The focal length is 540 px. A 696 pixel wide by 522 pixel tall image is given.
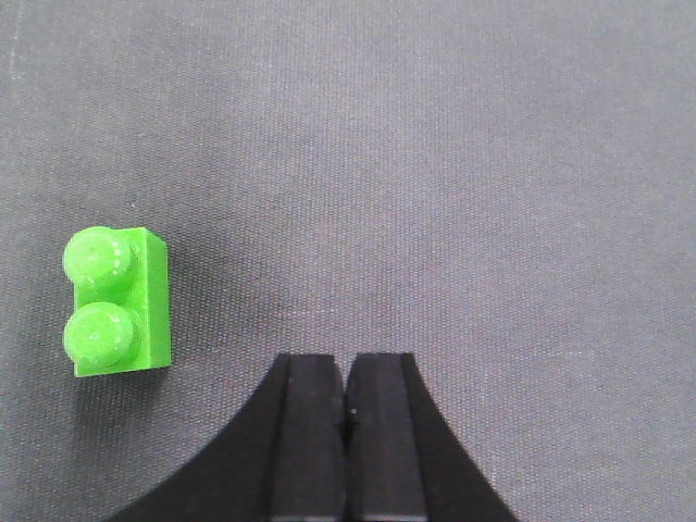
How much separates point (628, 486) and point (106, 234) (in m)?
0.28

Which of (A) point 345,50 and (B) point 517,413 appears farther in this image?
(A) point 345,50

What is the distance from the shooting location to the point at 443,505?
70mm

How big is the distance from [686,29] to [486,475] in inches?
11.50

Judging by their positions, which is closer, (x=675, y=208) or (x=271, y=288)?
(x=271, y=288)

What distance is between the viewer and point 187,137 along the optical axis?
0.943 ft

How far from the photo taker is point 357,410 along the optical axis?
0.293ft

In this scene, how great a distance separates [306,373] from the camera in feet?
0.33

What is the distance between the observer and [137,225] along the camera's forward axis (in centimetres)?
27.6

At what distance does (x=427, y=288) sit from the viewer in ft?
0.93

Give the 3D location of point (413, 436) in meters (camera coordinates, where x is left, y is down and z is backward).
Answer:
(-0.012, 0.031, -0.083)

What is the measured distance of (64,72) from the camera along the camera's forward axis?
28.8cm

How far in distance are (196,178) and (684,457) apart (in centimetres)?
29.3

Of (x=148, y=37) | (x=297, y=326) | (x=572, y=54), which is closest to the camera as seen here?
(x=297, y=326)

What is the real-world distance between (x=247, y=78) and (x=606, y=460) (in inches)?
10.80

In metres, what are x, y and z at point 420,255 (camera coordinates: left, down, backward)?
(-0.045, 0.009, -0.287)

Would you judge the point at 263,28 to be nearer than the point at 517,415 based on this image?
No

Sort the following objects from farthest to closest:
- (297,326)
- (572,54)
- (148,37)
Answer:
(572,54) → (148,37) → (297,326)

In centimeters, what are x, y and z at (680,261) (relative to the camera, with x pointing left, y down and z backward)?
(-19.1, 1.3, -30.1)

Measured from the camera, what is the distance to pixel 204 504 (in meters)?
0.07

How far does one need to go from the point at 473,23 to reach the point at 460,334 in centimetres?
17.9

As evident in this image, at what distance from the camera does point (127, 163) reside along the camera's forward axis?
0.925ft

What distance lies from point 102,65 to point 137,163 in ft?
0.19
